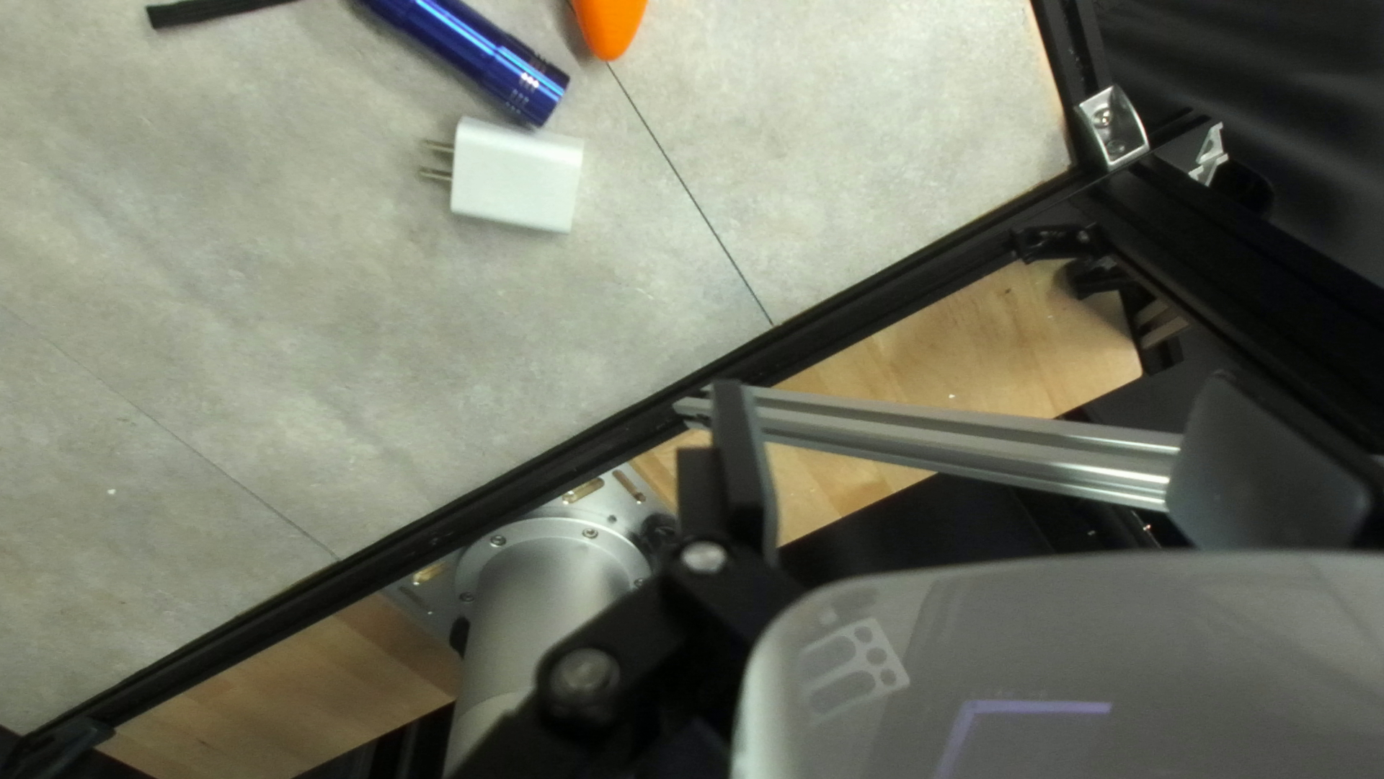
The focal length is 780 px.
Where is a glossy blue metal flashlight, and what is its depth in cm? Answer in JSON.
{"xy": [497, 76], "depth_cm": 30.7}
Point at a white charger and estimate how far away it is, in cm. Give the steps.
Pixel: (512, 177)
Edge pixels: (491, 219), (507, 127)
Size in pixels = sqrt((507 - 491)^2 + (219 - 127)^2) = 93 px
True size: about 3.9 cm
Depth = focal length * true size / size in pixels = 780 * 3.9 / 93 = 32.7 cm
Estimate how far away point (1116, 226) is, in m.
0.33
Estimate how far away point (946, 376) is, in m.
0.43
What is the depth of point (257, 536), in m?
0.46
